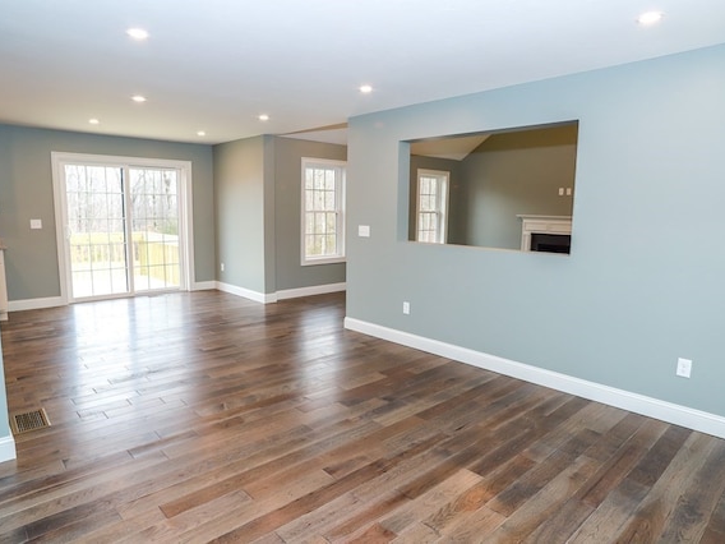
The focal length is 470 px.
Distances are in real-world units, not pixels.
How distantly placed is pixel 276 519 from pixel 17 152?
6.42 metres

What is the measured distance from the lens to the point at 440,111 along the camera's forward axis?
4379 mm

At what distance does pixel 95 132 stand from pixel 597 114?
6402 millimetres

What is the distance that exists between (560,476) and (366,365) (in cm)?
205

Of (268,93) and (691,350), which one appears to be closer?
(691,350)

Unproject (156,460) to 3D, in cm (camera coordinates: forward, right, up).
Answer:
(267, -117, -107)

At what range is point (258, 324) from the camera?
5730 mm

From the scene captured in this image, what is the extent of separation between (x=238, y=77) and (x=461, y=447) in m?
3.17

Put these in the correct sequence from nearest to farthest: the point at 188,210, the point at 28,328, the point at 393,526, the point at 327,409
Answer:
the point at 393,526
the point at 327,409
the point at 28,328
the point at 188,210

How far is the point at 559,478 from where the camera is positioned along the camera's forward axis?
8.37 ft

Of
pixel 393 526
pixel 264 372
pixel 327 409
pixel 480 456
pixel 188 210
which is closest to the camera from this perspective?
pixel 393 526

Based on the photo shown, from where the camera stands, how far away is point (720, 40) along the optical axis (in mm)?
2821

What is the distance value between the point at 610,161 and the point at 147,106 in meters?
4.35

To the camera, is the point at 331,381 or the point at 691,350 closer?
the point at 691,350

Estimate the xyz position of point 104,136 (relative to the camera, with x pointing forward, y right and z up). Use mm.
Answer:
(6860, -3771, 1982)

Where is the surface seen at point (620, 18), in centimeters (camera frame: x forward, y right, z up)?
(250, 137, 135)

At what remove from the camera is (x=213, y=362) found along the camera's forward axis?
14.3 ft

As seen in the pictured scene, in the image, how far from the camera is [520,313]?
399 cm

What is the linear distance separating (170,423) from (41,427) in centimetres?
80

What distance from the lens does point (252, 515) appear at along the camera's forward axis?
2205 millimetres

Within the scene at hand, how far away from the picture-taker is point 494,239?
8.16 metres

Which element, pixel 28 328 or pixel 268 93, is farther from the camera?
pixel 28 328

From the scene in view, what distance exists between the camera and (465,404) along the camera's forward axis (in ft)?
11.5
